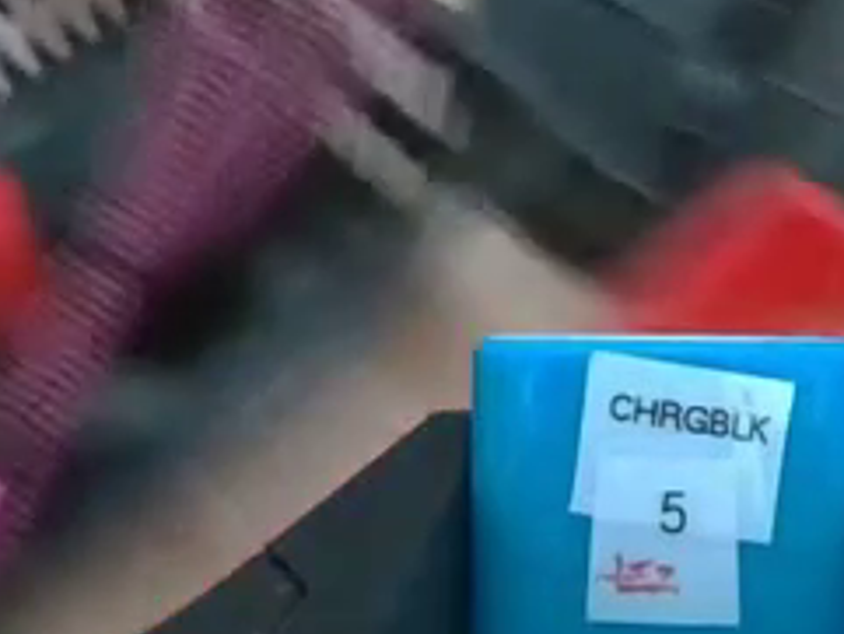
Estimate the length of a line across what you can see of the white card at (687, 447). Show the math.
Physical size ≈ 1.5 cm
Edges: (582, 431), (779, 462)
Size in pixels = √((779 - 582)² + (462 - 431)²) = 199 px
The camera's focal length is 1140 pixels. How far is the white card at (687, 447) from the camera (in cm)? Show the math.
Depth = focal length × physical size / size in pixels = 1140 × 1.5 / 199 = 8.6 cm
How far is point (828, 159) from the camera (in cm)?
21.4
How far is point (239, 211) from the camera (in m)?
0.189
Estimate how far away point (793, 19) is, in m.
0.228
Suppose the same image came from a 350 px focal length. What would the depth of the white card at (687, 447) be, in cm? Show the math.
Depth = focal length × physical size / size in pixels = 350 × 1.5 / 199 = 2.6 cm
